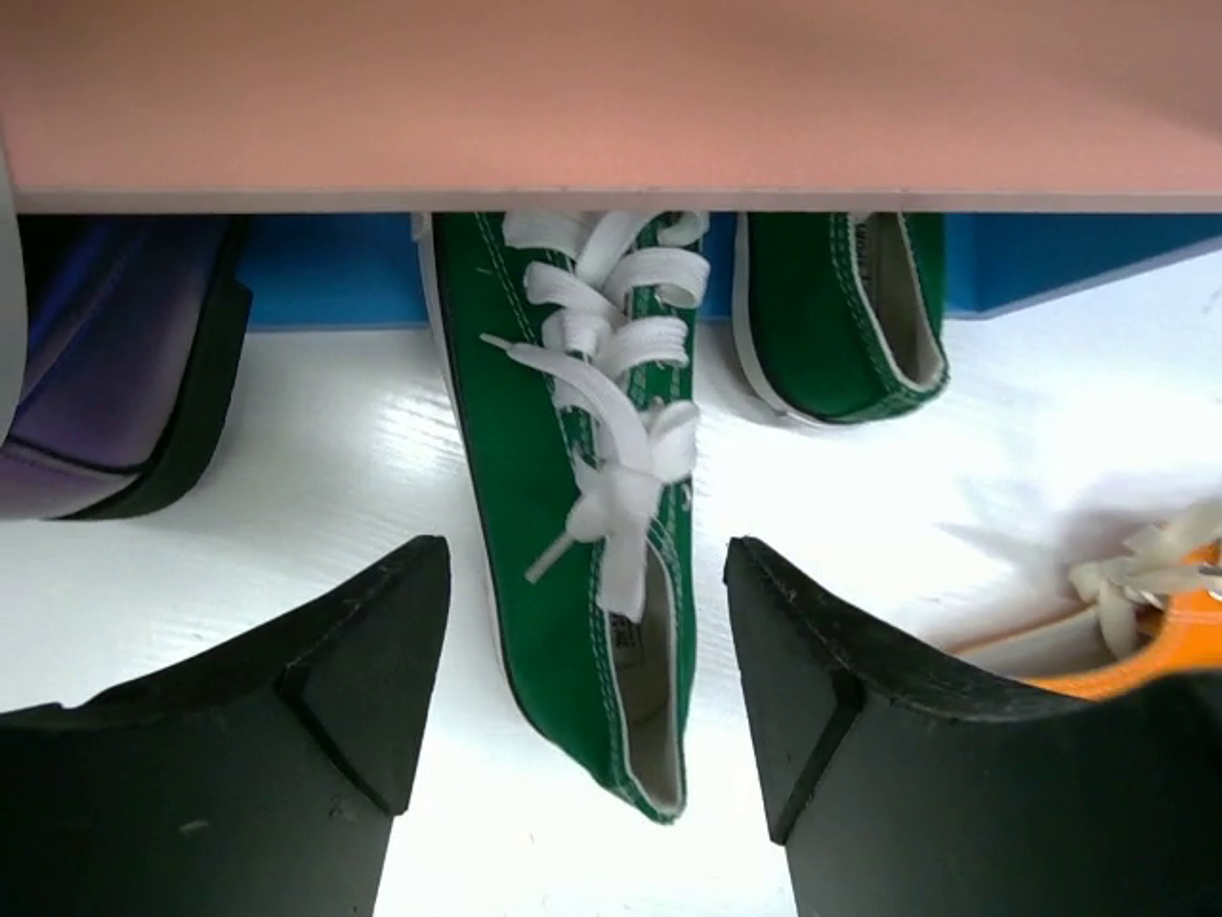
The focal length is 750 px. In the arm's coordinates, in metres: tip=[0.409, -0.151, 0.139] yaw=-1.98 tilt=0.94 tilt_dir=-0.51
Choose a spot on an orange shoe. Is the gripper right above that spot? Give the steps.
Orange shoe: pixel (1152, 612)
Going straight down, the gripper lands at: (566, 538)
Gap right in the image ≈ 0.215 m
Gap up in the image ≈ -0.031 m
Image right, in the arm's axes = (cos(yaw), sin(yaw)) = (cos(-1.98), sin(-1.98)) = (-0.398, -0.917)
Image up, in the arm's axes = (-sin(yaw), cos(yaw)) = (0.917, -0.398)
Move = gap right × image right + gap up × image up = 0.215 × (-0.398, -0.917) + (-0.031) × (0.917, -0.398) = (-0.114, -0.185) m
Goal = tip + move = (0.409, -0.151) + (-0.114, -0.185) = (0.295, -0.336) m
Length of the move = √((-0.114)² + (-0.185)²) = 0.217 m
Lined up (within 0.02 m)? 0.217 ≥ 0.02, so no
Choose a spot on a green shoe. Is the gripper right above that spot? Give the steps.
Green shoe: pixel (837, 291)
Going straight down, the gripper lands at: (566, 538)
Gap right in the image ≈ 0.075 m
Gap up in the image ≈ 0.068 m
Image right, in the arm's axes = (cos(yaw), sin(yaw)) = (cos(-1.98), sin(-1.98)) = (-0.398, -0.917)
Image up, in the arm's axes = (-sin(yaw), cos(yaw)) = (0.917, -0.398)
Move = gap right × image right + gap up × image up = 0.075 × (-0.398, -0.917) + 0.068 × (0.917, -0.398) = (0.033, -0.096) m
Goal = tip + move = (0.409, -0.151) + (0.033, -0.096) = (0.442, -0.247) m
Length of the move = √(0.033² + (-0.096)²) = 0.102 m
Lined up (within 0.02 m)? 0.102 ≥ 0.02, so no
